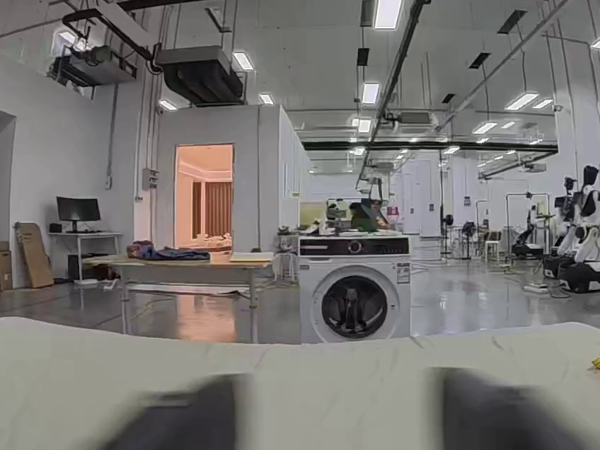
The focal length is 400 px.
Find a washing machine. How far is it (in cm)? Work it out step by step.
Pixel: (352, 277)
Opposite edges: (300, 288), (410, 285)
Span in pixels = √((410 − 300)² + (288 − 285)²) = 110 px
Physical span ≈ 58.3 cm
Distance from the camera = focal length × physical span / span in pixels = 400 × 58.3 / 110 = 212.0 cm
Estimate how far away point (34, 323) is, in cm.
104.3
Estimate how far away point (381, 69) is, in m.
9.324
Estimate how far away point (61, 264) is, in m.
5.130
